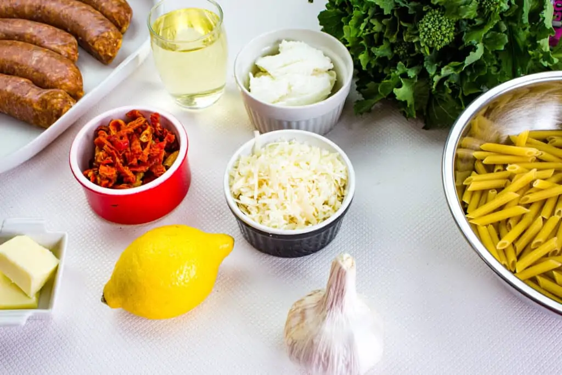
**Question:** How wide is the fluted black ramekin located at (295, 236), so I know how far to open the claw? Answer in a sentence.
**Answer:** A grasp on the fluted black ramekin located at (295, 236) requires a jaw opening of about 8.7 centimeters.

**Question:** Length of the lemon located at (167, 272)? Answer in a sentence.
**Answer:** The length of the lemon located at (167, 272) is about 9.3 centimeters.

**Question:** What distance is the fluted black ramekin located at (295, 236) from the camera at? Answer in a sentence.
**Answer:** The range from the camera to the fluted black ramekin located at (295, 236) is 58.6 centimeters.

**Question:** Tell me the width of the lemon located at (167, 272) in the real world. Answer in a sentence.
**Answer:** The real width of the lemon located at (167, 272) is roughly 5.7 centimeters.

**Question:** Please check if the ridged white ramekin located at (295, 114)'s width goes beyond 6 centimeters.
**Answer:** Yes

